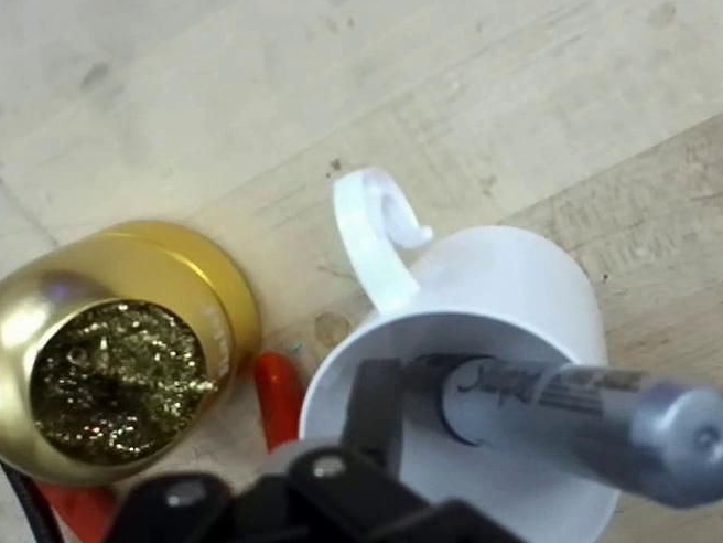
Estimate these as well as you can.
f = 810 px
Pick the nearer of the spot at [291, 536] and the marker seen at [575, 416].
spot at [291, 536]
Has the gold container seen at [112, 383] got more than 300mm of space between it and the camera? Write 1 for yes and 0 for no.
0
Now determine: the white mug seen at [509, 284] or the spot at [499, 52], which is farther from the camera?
spot at [499, 52]
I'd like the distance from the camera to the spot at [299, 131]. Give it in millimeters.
250
